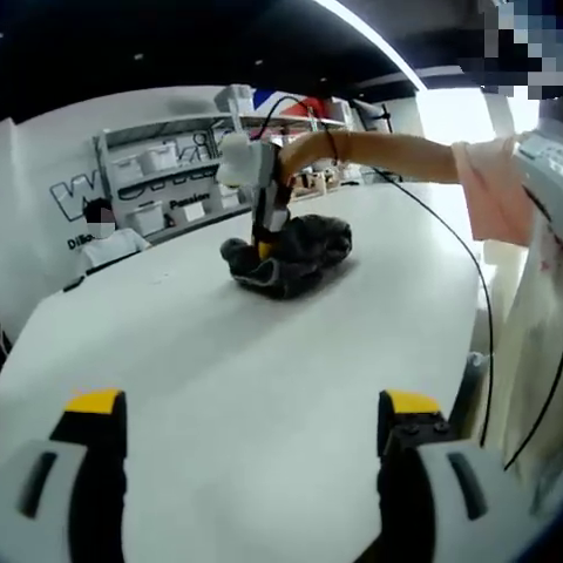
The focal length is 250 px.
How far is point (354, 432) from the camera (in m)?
0.137
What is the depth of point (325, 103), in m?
4.055
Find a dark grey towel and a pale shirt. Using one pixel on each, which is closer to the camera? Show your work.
Dark grey towel: pixel (312, 243), depth ~ 35.8 cm
Pale shirt: pixel (101, 251), depth ~ 153.5 cm
Comparison: 35.8 < 153.5
Closer: dark grey towel
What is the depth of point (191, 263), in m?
0.678
